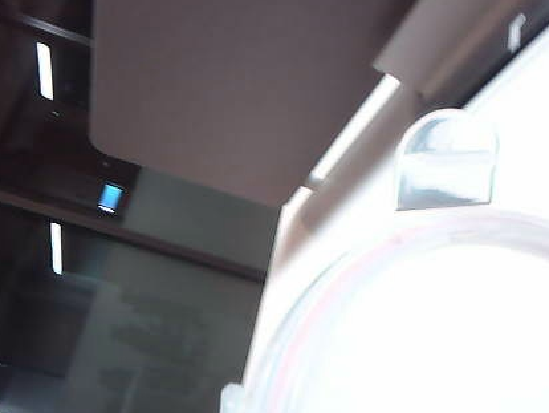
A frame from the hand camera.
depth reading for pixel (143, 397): 8.8ft
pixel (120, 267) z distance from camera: 9.5ft
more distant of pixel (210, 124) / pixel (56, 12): Pixel (56, 12)
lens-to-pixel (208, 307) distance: 9.6ft
